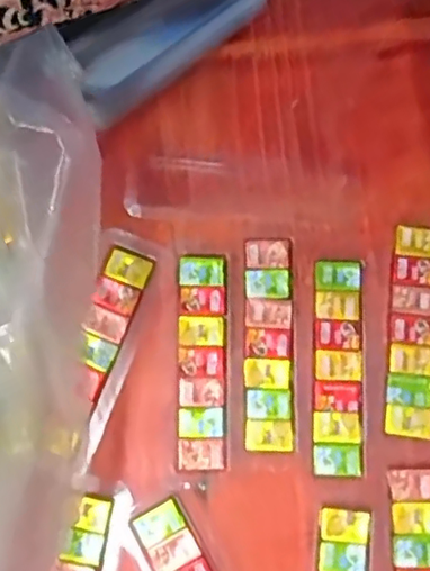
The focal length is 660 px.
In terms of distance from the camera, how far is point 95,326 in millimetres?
379

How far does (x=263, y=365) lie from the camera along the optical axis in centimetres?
37.7

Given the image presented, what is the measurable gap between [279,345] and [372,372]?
2.13 inches

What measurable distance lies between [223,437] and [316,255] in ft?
0.381

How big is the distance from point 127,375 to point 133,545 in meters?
0.089

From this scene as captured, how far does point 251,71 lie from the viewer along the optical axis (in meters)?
0.406

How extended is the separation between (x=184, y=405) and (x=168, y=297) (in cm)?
6.1

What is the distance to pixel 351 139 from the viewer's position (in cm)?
40.0

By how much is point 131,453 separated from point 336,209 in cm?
18.4

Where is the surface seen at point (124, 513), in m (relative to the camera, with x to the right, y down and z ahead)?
(-0.049, 0.123, 0.367)

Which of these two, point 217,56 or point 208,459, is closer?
point 208,459

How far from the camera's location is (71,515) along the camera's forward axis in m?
0.361

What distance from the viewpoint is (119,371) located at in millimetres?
377

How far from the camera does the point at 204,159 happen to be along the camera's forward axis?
396 mm

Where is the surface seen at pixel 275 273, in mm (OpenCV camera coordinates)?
(35, -7, 382)

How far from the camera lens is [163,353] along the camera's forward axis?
380 millimetres

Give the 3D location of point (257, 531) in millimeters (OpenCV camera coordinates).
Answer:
(23, 133, 369)

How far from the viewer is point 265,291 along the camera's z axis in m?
0.381

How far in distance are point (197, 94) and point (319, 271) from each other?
0.133 metres
